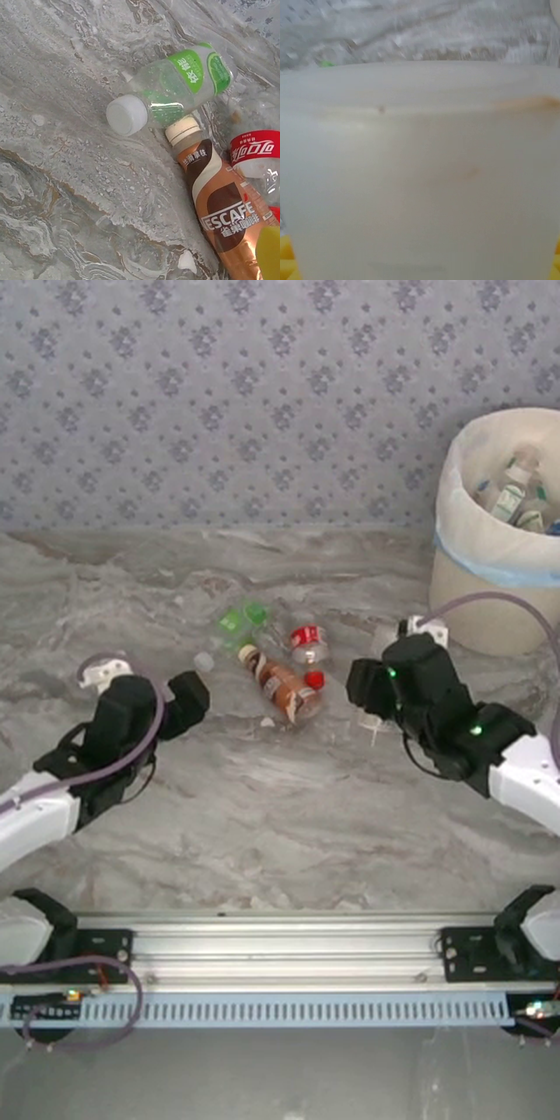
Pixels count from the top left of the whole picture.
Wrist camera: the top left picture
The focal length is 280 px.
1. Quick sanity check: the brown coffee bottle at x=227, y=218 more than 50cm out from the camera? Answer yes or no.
no
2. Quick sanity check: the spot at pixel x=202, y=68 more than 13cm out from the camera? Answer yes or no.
yes
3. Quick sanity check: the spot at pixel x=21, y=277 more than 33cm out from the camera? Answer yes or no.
no
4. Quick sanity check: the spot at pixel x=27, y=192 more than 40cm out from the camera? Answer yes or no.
no
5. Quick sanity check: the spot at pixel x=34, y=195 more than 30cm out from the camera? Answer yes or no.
no
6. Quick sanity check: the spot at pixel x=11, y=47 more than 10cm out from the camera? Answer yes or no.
yes
